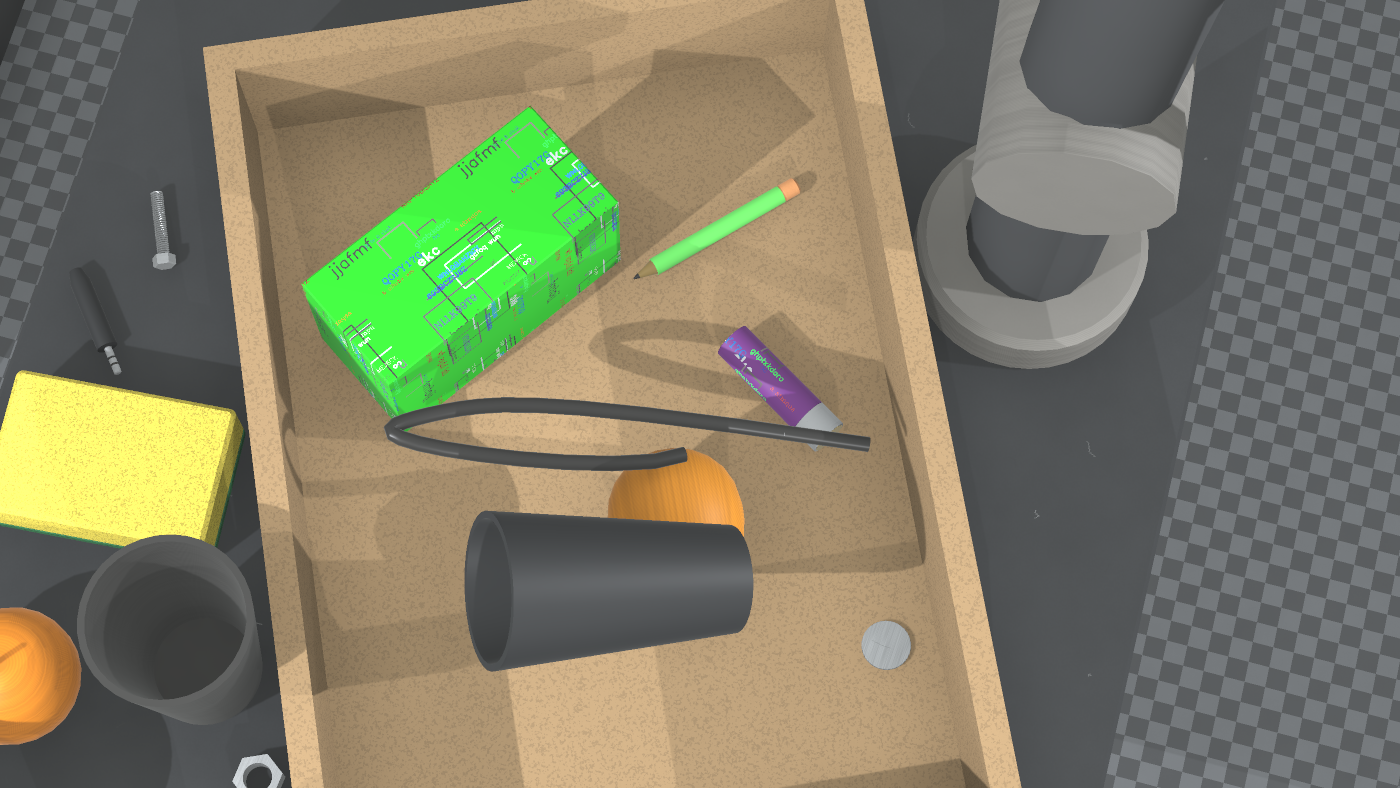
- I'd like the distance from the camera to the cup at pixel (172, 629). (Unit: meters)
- 1.21 m.
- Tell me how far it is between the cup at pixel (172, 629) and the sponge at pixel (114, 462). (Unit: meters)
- 0.08 m.
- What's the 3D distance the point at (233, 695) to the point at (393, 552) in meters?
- 0.11 m.
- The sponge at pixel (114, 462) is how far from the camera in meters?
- 1.20 m.
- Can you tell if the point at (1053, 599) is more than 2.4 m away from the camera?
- No.
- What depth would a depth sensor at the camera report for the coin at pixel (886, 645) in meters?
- 1.21 m.
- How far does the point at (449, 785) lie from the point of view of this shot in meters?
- 1.19 m.
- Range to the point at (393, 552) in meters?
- 1.22 m.
